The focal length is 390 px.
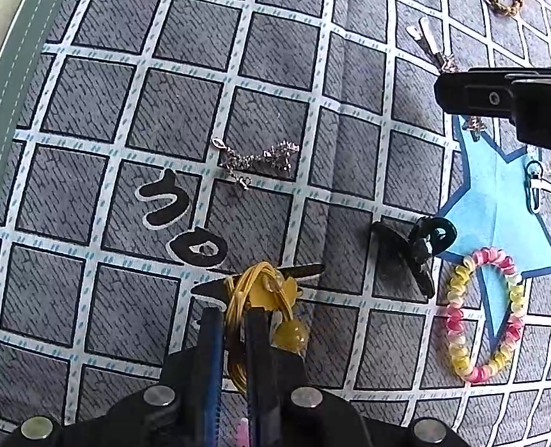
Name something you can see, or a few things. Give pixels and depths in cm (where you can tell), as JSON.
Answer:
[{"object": "bead", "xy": [253, 293], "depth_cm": 13.6}, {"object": "pink-yellow coil bracelet", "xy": [483, 315]}, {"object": "silver chain", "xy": [256, 159]}]

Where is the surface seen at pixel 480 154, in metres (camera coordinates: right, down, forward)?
(0.118, -0.039, 0.202)

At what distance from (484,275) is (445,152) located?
0.071 m

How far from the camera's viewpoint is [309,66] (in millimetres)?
176

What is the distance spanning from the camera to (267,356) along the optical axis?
3.52 inches

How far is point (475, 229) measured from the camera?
196 mm

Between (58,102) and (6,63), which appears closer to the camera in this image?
(6,63)

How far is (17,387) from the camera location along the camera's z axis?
132 mm

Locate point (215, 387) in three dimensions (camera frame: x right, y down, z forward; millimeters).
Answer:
(-12, 35, 79)

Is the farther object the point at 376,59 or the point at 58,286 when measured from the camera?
the point at 376,59

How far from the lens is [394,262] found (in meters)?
0.180

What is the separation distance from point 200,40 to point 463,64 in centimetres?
15.5

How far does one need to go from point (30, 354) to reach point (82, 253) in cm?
5.0

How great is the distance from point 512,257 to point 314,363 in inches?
5.29

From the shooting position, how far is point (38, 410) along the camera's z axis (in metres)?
0.133

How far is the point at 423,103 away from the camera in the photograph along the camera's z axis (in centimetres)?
19.3

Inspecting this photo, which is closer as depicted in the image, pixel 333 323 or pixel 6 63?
pixel 6 63

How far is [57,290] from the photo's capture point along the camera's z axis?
14.1 centimetres
